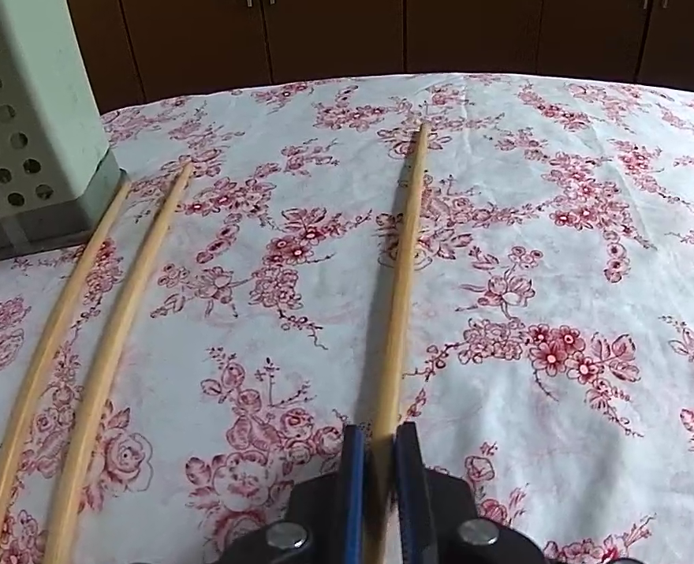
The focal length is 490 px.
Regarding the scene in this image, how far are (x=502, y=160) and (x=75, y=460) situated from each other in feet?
0.732

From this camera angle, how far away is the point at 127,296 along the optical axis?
174 millimetres

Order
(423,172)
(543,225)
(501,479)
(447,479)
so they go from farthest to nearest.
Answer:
(423,172)
(543,225)
(501,479)
(447,479)

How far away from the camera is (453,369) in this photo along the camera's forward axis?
14.4 cm

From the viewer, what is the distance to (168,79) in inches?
48.62

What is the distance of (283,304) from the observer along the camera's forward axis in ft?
0.553

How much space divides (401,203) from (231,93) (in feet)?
0.560

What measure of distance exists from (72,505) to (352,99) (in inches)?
10.17

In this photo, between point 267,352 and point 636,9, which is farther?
point 636,9

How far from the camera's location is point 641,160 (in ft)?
0.763

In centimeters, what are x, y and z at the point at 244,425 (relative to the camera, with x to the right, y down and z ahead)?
(-3.0, 4.1, 13.5)

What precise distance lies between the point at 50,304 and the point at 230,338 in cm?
8.9

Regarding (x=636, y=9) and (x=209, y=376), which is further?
(x=636, y=9)

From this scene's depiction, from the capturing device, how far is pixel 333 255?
0.607 ft

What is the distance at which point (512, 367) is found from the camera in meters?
0.143

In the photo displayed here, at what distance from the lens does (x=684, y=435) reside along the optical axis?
0.119m

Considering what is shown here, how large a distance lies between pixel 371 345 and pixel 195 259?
8.3 centimetres

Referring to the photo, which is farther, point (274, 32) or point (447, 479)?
point (274, 32)

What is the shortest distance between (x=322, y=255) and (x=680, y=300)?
0.471 ft

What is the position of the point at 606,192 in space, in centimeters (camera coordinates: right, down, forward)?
(12.4, -4.5, 20.8)

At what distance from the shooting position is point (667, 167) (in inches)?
9.03

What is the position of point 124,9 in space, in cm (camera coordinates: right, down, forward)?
(-60.3, -74.3, 106.0)

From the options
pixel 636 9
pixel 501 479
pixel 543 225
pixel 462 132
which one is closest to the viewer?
pixel 501 479
